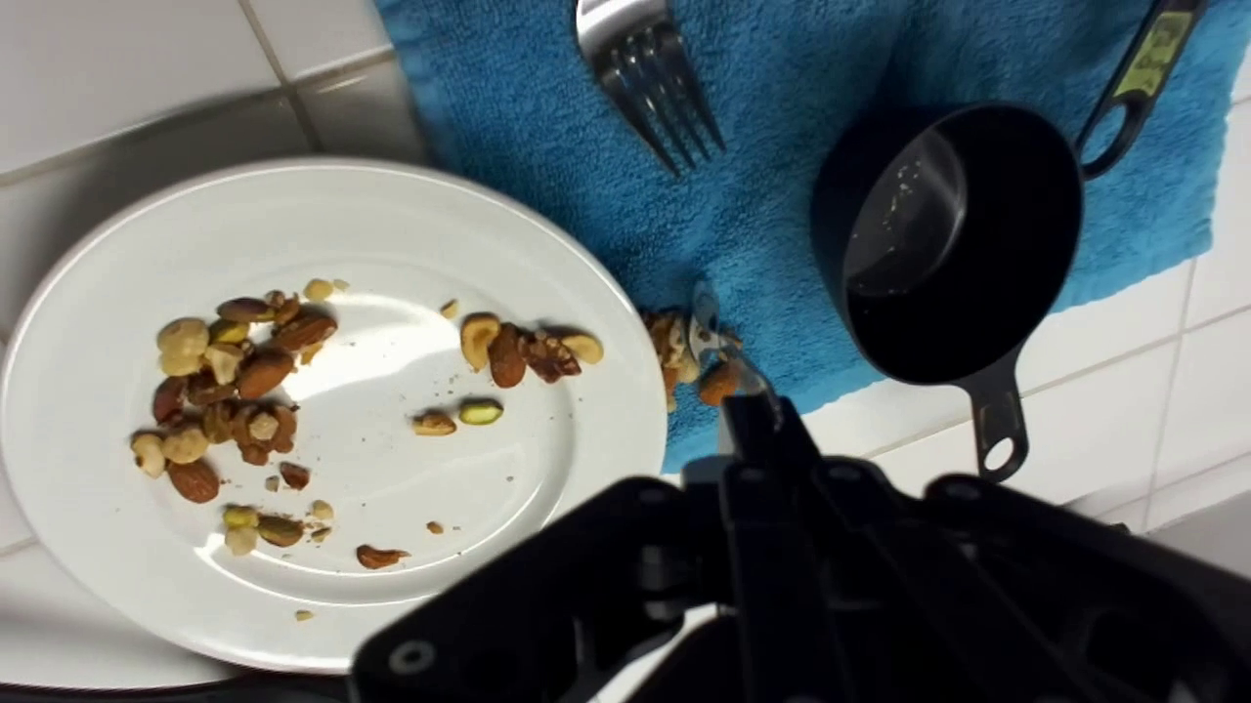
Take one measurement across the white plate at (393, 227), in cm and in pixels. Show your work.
Real span ≈ 20.1 cm
Edge pixels: (54, 554), (563, 233)
Apparent span = sqrt((563 - 54)^2 + (554 - 233)^2) = 602 px
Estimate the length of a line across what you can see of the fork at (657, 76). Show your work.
Real span ≈ 2.7 cm
Edge pixels: (609, 96), (690, 63)
Apparent span = sqrt((690 - 609)^2 + (96 - 63)^2) = 87 px
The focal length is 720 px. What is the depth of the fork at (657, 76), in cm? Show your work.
Depth = focal length * real span / apparent span = 720 * 2.7 / 87 = 22.3 cm
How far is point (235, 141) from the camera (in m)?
0.211
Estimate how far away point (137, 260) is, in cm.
20.1
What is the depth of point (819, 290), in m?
0.284
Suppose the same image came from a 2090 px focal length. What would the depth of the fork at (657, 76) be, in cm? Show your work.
Depth = focal length * real span / apparent span = 2090 * 2.7 / 87 = 64.9 cm
